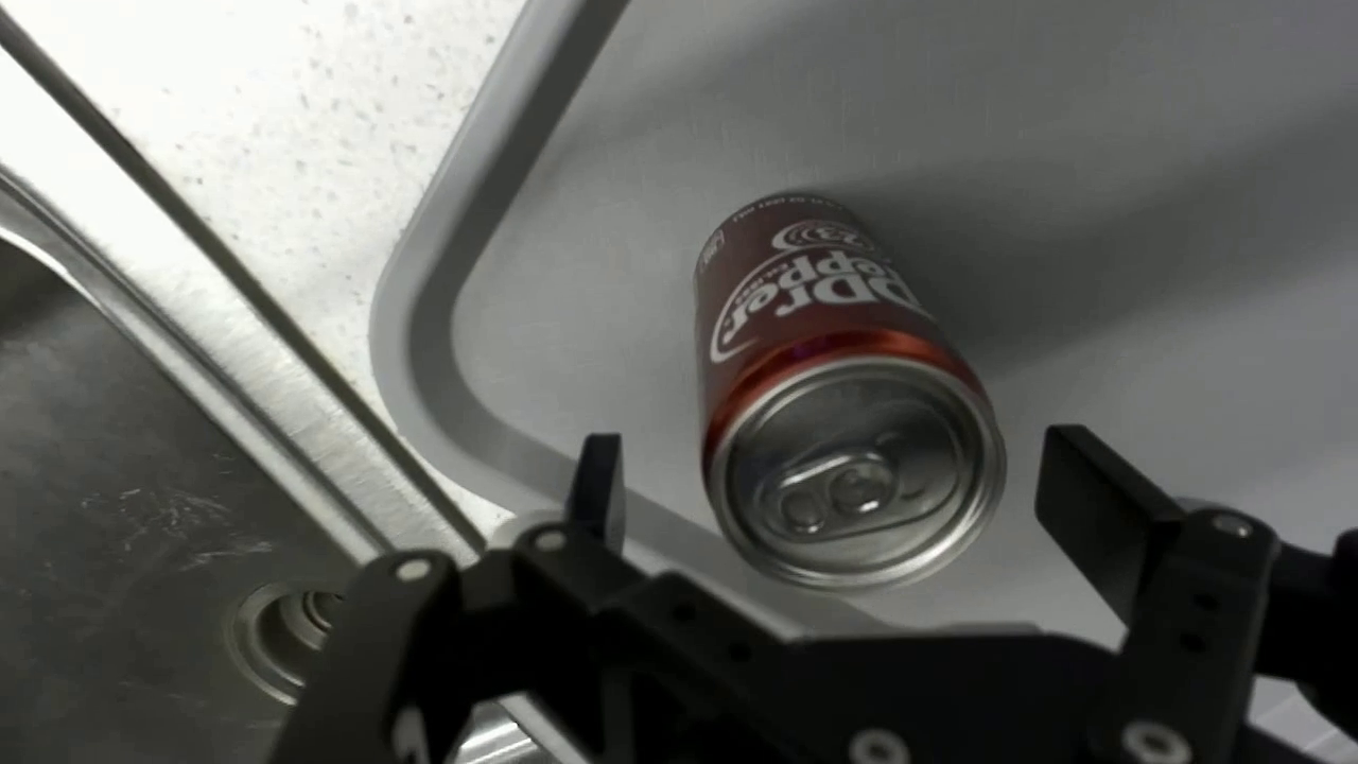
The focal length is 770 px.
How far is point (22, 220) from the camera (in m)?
0.22
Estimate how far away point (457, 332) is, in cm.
23.9
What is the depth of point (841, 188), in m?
0.22
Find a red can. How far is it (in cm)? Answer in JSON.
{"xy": [851, 433], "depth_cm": 13.9}
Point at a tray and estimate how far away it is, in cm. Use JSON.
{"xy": [1091, 155], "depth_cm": 21.9}
